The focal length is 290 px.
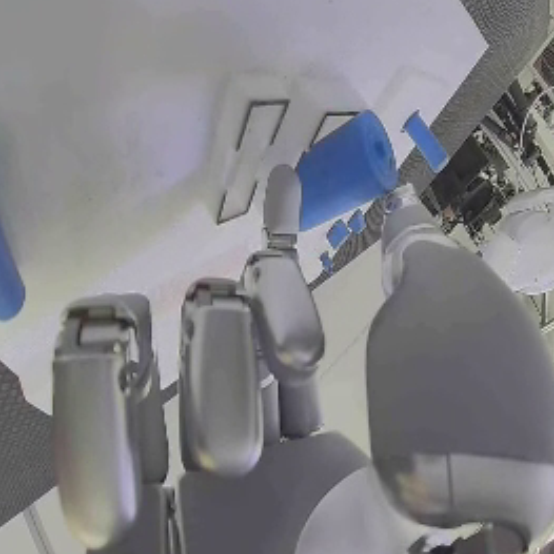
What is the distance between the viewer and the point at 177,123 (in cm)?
9.1

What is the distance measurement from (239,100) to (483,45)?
0.910 ft

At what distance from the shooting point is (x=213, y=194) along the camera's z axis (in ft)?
0.428

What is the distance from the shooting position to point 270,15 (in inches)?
3.16

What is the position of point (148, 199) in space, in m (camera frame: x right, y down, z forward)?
(-0.052, -0.024, 0.107)

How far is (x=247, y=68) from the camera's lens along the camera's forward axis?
9.2 centimetres

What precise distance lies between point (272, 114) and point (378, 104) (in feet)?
0.326

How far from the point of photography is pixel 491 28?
182 millimetres

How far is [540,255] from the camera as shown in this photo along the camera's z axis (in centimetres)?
24.9

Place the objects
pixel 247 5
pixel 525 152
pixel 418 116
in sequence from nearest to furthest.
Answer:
pixel 247 5 → pixel 418 116 → pixel 525 152

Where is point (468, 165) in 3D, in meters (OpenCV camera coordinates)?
(1.244, -0.596, 1.530)

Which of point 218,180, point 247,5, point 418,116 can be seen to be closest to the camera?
point 247,5

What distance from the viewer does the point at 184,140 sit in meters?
0.099

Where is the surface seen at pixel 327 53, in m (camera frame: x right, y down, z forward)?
(0.020, -0.078, 0.108)

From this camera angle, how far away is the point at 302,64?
0.105 metres

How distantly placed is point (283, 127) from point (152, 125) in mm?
51

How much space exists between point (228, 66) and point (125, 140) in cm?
3.9

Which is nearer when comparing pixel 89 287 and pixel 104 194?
pixel 104 194

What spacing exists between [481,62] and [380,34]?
23.3 centimetres

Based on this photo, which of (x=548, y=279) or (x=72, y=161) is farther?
(x=548, y=279)

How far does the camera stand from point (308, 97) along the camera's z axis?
4.14 inches

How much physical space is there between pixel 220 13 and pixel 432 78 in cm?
19.2

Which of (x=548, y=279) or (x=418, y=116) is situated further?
(x=548, y=279)
